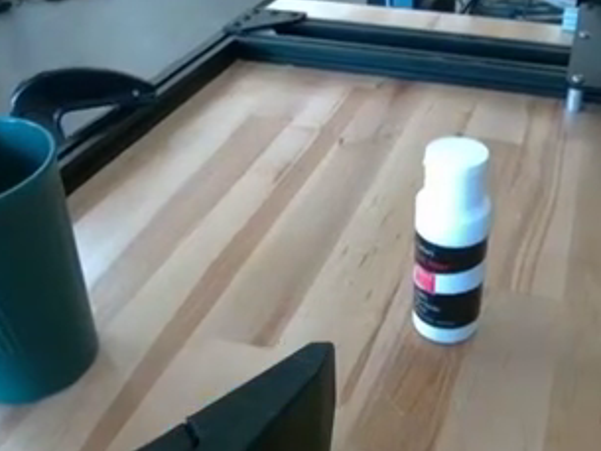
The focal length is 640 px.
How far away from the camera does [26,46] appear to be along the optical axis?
3.236 meters

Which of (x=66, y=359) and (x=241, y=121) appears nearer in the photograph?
(x=66, y=359)

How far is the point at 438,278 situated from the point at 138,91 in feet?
1.041

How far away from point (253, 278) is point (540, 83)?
1.037 ft

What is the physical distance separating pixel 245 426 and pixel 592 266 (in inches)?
12.52

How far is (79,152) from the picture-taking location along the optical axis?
466mm

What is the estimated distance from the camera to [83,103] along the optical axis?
1.668ft

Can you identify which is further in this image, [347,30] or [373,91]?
[347,30]

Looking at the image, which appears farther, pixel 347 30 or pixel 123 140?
pixel 347 30

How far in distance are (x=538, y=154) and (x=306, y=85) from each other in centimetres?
21.8

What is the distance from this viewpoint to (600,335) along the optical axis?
299mm

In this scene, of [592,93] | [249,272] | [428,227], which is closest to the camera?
[428,227]

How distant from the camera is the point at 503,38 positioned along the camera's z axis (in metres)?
0.592

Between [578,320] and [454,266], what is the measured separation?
8.8 cm

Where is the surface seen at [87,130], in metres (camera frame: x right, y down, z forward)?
(-0.145, -0.065, 0.490)

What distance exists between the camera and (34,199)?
261 millimetres

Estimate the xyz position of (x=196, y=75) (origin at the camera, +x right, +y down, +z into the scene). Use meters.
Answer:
(-0.084, -0.125, 0.577)

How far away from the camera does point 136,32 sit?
130.68 inches

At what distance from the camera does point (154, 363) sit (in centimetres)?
32.1

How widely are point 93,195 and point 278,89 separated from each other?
7.65 inches

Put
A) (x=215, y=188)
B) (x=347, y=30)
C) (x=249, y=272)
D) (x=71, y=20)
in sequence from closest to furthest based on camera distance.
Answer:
1. (x=249, y=272)
2. (x=215, y=188)
3. (x=347, y=30)
4. (x=71, y=20)

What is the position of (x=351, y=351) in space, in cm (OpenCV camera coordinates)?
(2.6, 6.2, 31.1)

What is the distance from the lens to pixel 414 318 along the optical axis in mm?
313
